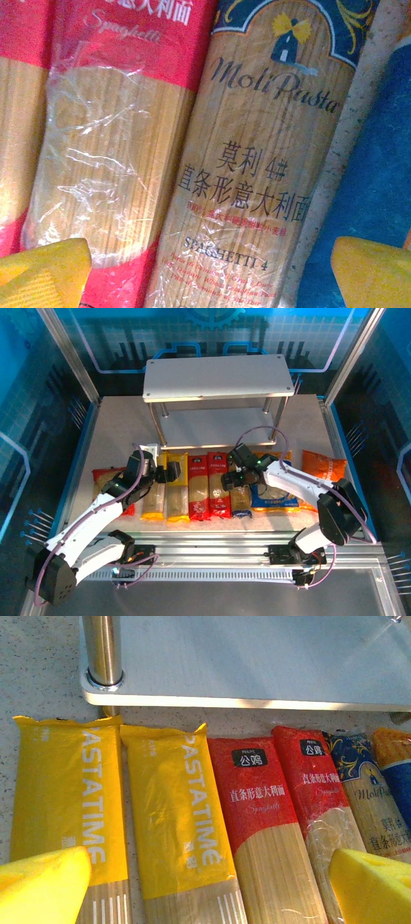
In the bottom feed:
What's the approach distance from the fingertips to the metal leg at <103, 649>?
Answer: 0.123 m
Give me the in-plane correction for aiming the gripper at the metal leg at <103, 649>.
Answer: left by 0.074 m, up by 0.069 m
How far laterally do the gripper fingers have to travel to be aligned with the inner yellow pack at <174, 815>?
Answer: left by 0.031 m
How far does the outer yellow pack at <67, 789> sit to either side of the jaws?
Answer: left by 0.115 m
